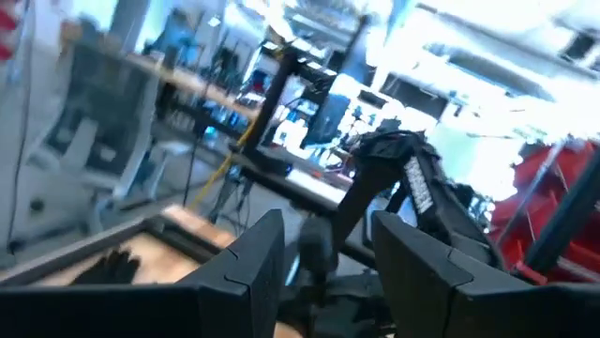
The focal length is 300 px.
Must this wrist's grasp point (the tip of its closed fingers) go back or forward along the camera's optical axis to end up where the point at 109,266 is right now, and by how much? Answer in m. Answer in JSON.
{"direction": "forward", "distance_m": 0.411}

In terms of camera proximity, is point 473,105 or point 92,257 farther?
point 473,105

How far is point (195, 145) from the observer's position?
3.301 meters

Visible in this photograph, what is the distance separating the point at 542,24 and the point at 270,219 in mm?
4042

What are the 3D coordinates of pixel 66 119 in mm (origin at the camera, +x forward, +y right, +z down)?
(1489, -1170, -258)

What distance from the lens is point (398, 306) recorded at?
0.082 metres

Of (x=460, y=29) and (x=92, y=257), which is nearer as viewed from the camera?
(x=92, y=257)

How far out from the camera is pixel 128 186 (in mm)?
1554

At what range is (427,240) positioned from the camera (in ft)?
0.258

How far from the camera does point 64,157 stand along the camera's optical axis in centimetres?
149.7

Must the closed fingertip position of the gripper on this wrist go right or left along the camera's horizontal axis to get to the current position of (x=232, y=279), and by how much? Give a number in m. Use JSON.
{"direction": "left", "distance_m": 0.024}

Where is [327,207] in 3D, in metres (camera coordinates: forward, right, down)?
(1.004, 0.084, 0.119)

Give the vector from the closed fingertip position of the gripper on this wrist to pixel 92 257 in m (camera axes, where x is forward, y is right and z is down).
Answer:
(0.434, -0.389, 0.136)

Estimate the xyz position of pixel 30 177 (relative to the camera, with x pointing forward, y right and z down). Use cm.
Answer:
(207.8, -188.0, 4.1)

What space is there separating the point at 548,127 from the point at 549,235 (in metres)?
3.863

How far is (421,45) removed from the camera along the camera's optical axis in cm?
391.5

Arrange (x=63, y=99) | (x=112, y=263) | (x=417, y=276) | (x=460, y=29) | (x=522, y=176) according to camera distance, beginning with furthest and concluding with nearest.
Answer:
(x=460, y=29) → (x=522, y=176) → (x=63, y=99) → (x=112, y=263) → (x=417, y=276)

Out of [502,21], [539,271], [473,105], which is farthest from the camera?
[473,105]

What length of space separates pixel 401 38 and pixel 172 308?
4444 mm

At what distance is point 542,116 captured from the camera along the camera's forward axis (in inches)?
138.86

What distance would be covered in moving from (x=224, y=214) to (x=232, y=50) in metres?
1.832

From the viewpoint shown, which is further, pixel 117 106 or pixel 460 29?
pixel 460 29

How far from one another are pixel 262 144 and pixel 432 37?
3585 millimetres

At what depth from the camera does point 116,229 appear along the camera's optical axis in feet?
2.046

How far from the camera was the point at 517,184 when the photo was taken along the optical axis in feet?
8.154

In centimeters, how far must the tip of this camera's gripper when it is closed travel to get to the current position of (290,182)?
94.5

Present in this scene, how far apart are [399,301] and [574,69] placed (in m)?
4.230
